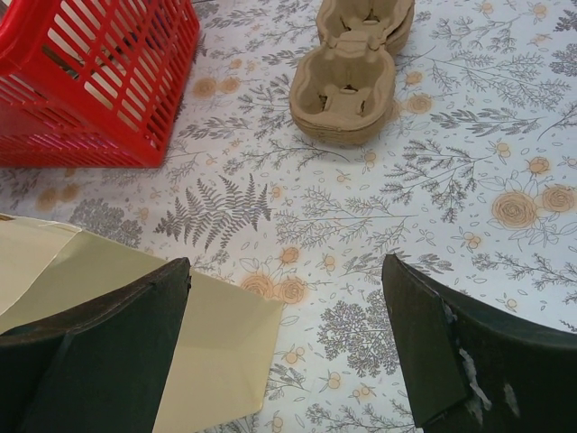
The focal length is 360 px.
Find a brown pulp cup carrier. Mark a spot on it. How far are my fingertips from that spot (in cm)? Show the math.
Where the fingertips would meet: at (285, 266), depth ≈ 14.9 cm
Brown pulp cup carrier: at (343, 83), depth ≈ 41.0 cm
Ahead = object depth − fingertip depth = 41.0 − 14.9 = 26.1 cm
Right of the fingertips ≈ 6.5 cm
Down from the fingertips ≈ -17.8 cm
Straight-line distance = √(ahead² + right² + down²) = √(26.1² + 6.5² + (-17.8)²) = 32.3 cm
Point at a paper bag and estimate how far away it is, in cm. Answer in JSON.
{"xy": [49, 259], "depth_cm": 13.1}
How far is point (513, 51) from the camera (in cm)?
40.9
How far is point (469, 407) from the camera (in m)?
0.079
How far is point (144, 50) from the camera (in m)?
0.434
